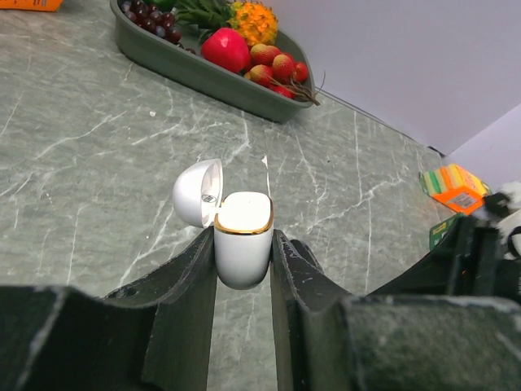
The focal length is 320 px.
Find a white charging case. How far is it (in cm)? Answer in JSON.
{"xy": [241, 219], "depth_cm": 11.8}
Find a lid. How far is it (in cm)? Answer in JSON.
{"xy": [198, 187], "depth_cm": 12.4}
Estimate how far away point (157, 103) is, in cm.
45.2
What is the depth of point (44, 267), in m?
0.269
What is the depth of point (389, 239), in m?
0.547
